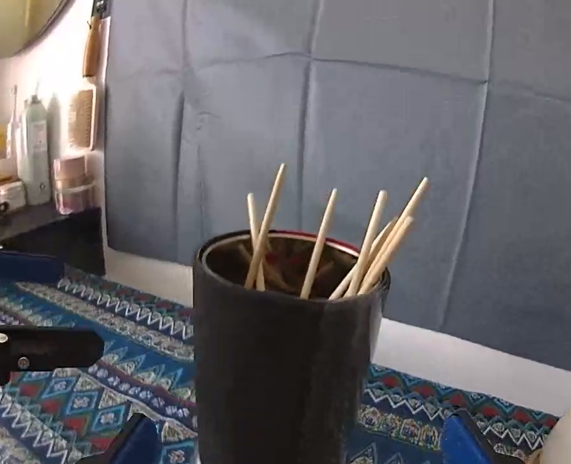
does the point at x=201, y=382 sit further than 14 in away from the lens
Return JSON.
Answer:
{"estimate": false}
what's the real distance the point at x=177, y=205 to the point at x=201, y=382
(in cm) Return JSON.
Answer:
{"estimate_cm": 41.7}
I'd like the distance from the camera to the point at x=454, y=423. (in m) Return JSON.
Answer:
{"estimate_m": 0.095}
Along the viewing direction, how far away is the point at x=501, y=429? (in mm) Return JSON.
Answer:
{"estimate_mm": 297}
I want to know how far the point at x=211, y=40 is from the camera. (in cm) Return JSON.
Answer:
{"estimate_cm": 50.7}
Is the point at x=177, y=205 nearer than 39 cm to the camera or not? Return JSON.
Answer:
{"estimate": false}
